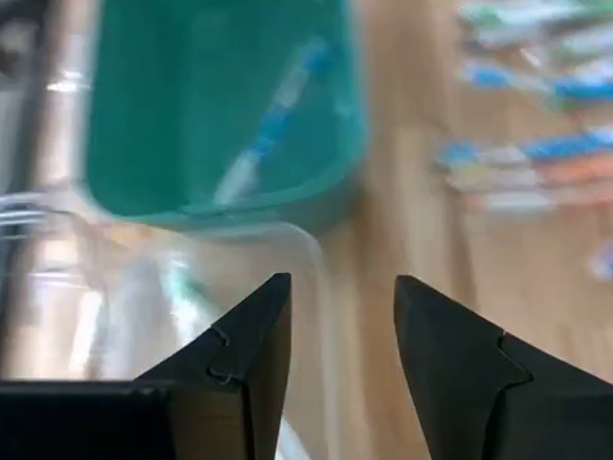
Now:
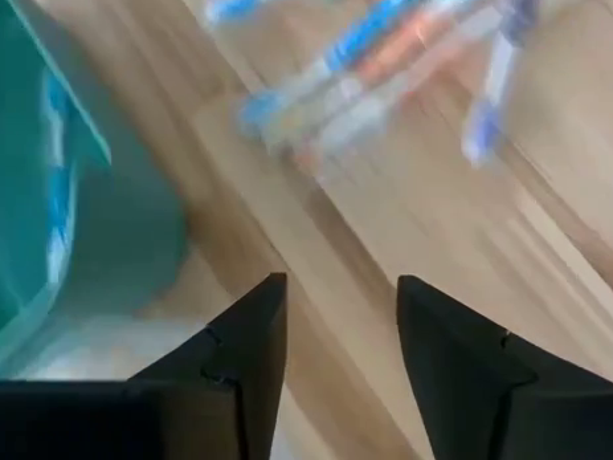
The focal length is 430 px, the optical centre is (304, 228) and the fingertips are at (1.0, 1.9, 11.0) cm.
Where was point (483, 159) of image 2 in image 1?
[600, 280]
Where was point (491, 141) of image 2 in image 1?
out of view
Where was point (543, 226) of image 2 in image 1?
out of view
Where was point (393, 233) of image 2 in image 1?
[502, 290]
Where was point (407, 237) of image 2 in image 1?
[511, 298]
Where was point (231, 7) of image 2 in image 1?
[477, 77]
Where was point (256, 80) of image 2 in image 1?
[462, 133]
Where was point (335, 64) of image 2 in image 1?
[526, 155]
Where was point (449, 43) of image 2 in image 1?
out of view
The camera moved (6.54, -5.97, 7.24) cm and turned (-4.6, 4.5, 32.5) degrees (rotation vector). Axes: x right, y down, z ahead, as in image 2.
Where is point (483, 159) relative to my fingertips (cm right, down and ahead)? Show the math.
Same point in image 1: (600, 280)
Lens distortion: small
Corrected for the turn = (600, 280) rotated by (4.6, -4.5, -32.5) degrees = (530, 94)
Shift in y = 94 − 159 = -65 px
Pixels from centre = 94 − 228 = -134 px
Depth = (focal length × move down − pixels from centre × move ahead) ÷ shift = (430 × (-5.97) − (-134) × 7.24) ÷ (-65) = (-2567.1 − (-970.16)) ÷ (-65) = -1596.94 ÷ (-65) = 24.6 cm
Right of the camera = (x − centre x) × depth ÷ focal length = (483 − 304) × 24.6 ÷ 430 = 10.2 cm
Down from the camera = (y − centre y) × depth ÷ focal length = (159 − 228) × 24.6 ÷ 430 = -3.9 cm
From the fingertips = (right, down, depth) − fingertips = (10.2, -3.9, 24.6) − (1.0, 1.9, 11.0) = (9.2, -5.8, 13.6) cm
Between the fingers? no
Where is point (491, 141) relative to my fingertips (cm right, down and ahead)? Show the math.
Same point in image 1: out of view, so can't triangulate
Depth ≈ 24.3 cm
Right of the camera = (x − centre x) × depth ÷ focal length = (491 − 304) × 24.3 ÷ 430 = 10.6 cm
Down from the camera = (y − centre y) × depth ÷ focal length = (141 − 228) × 24.3 ÷ 430 = -4.9 cm
From the fingertips = (right, down, depth) − fingertips = (10.6, -4.9, 24.3) − (1.0, 1.9, 11.0) = (9.6, -6.8, 13.3) cm
Between the fingers? no
